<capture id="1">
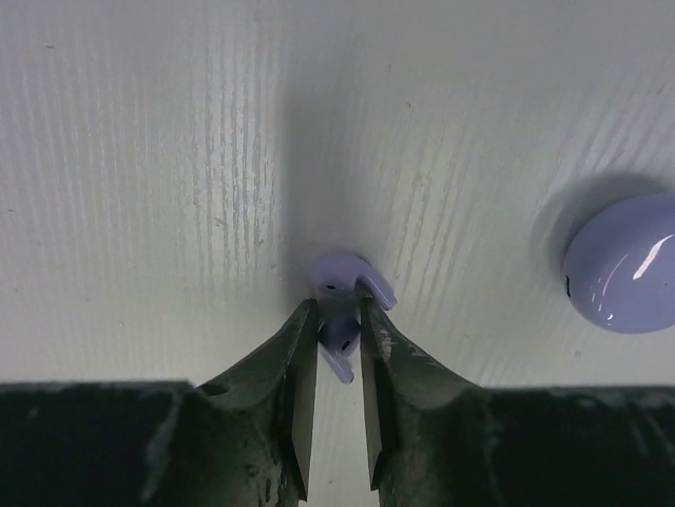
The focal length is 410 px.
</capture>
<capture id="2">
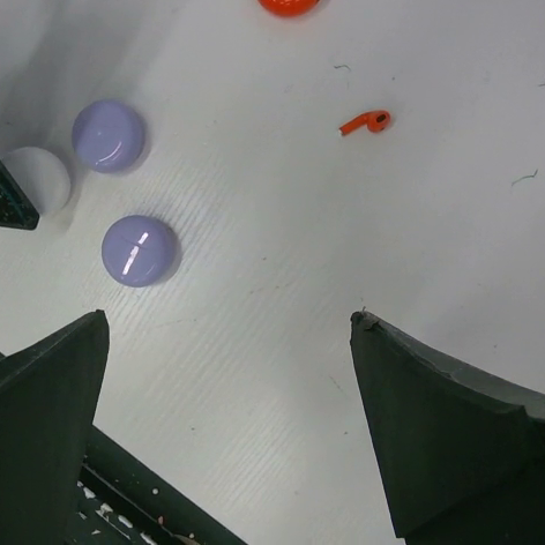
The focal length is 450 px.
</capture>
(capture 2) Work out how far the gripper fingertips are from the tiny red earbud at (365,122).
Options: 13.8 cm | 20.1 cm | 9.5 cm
20.1 cm

